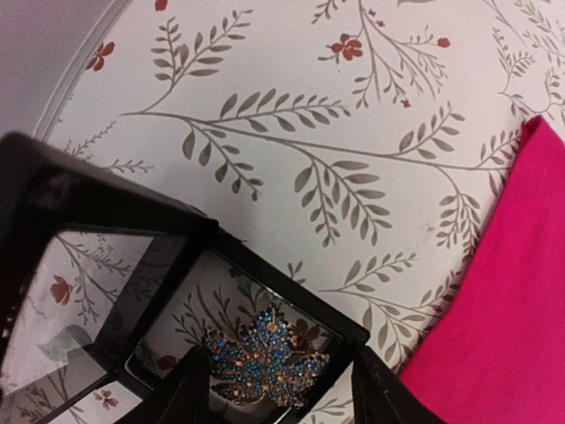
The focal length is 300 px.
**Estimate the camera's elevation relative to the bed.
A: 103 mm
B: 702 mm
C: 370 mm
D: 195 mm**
A: 103 mm

